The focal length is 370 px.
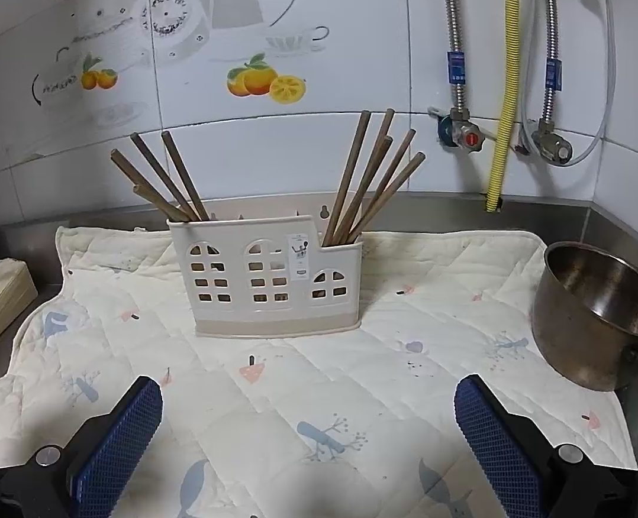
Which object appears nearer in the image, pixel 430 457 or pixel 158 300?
pixel 430 457

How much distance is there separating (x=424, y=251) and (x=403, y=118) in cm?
17.8

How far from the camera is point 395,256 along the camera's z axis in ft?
1.571

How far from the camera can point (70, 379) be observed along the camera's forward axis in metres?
0.326

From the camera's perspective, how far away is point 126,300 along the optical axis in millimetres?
461

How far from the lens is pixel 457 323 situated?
407 millimetres

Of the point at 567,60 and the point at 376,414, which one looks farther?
the point at 567,60

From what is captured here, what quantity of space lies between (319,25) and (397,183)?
9.07 inches

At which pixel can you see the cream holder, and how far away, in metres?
(271,281), 0.375 metres

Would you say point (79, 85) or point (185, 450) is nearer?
point (185, 450)

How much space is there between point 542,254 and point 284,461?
1.476 feet

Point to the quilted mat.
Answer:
(307, 437)

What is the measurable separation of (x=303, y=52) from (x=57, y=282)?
1.814 feet

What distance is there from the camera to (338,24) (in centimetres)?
38.2

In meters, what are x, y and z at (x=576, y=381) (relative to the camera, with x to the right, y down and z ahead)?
(0.272, 0.124, 0.297)

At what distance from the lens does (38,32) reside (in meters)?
0.352

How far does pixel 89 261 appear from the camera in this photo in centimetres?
48.5

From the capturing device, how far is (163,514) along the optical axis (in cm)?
20.7

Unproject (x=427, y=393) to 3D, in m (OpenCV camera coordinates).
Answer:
(0.104, 0.126, 0.317)
